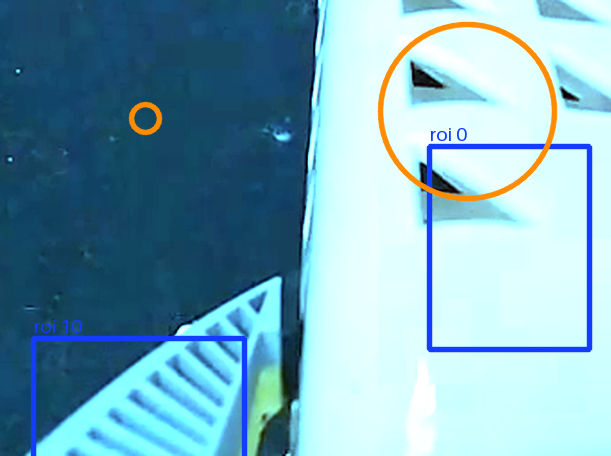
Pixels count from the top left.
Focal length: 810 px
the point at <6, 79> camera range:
28 cm
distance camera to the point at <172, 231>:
29 cm
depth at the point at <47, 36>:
28 cm
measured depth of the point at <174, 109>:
29 cm
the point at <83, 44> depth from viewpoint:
28 cm
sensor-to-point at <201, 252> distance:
29 cm
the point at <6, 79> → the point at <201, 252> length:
9 cm
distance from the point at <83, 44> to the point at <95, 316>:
9 cm
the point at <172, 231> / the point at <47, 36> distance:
8 cm
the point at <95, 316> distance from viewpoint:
29 cm
